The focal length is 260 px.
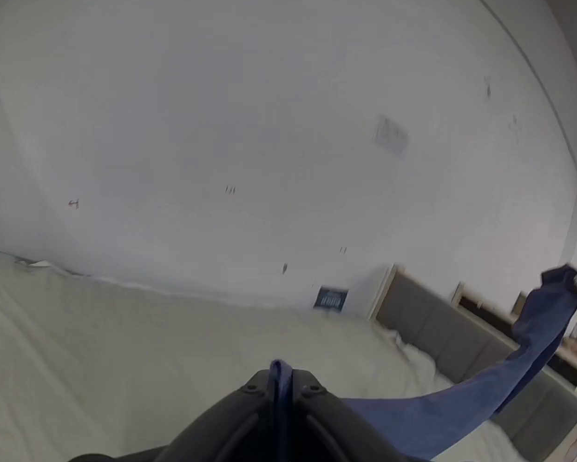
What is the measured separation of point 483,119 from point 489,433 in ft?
6.111

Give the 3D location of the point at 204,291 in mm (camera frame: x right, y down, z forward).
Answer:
(-377, 263, 1111)

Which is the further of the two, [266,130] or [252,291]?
[252,291]

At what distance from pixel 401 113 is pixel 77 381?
5.368 ft

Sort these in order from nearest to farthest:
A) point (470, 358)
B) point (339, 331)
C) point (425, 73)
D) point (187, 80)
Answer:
point (470, 358) → point (187, 80) → point (339, 331) → point (425, 73)

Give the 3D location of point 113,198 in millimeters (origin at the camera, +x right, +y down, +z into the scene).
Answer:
(-692, -146, 900)

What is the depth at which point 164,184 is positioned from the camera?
960 mm

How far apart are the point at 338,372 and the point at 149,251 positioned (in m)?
0.872

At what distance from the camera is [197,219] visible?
103.5cm

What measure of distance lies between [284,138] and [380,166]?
0.513 m

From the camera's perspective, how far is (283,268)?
3.981ft

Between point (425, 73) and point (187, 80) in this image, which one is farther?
point (425, 73)

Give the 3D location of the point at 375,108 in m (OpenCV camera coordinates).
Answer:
(0.419, -0.608, 1.165)

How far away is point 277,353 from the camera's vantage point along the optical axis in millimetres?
799

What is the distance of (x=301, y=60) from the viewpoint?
1.002 m

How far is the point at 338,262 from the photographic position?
4.281ft

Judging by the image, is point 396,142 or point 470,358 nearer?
point 470,358

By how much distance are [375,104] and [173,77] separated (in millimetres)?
905

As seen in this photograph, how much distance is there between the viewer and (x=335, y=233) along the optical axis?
1.259 meters

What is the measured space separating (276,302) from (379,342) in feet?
1.699

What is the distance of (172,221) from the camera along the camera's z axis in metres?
1.002

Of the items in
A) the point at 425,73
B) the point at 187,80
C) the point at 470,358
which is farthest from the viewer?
the point at 425,73

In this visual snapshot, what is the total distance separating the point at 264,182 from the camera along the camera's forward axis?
1.090 meters
